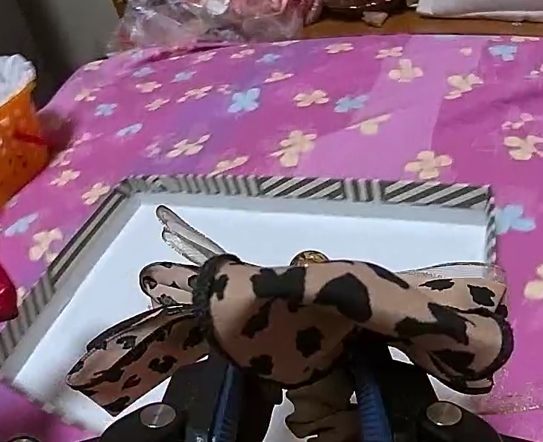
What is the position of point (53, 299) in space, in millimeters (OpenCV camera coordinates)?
(-184, 67, 354)

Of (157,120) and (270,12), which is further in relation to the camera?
(270,12)

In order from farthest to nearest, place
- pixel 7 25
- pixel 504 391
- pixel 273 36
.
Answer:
1. pixel 7 25
2. pixel 273 36
3. pixel 504 391

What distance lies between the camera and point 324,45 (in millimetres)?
668

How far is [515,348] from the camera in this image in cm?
23.4

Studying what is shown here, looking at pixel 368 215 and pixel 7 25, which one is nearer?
pixel 368 215

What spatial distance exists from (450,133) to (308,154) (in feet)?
0.445

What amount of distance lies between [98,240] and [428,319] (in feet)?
1.229

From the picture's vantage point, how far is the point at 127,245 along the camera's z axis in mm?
404

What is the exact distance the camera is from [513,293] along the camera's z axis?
0.263 meters

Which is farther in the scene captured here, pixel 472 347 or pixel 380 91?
pixel 380 91

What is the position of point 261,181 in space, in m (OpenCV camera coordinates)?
(-0.008, -0.031, 0.366)

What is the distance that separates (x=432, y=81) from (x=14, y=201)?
1.820 feet

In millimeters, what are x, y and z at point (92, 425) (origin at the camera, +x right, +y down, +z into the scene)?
(-119, 135, 268)

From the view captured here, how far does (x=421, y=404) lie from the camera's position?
0.258 feet

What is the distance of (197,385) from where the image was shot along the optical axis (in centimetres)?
8.5

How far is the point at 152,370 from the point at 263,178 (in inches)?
10.10

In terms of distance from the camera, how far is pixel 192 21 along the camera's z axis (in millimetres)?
874

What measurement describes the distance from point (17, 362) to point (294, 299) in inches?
13.19

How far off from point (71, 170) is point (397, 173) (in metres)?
0.418

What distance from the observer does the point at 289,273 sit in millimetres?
77

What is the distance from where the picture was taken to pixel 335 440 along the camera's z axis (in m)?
0.105

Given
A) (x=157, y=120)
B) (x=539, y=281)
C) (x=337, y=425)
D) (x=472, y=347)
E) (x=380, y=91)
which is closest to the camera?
(x=472, y=347)
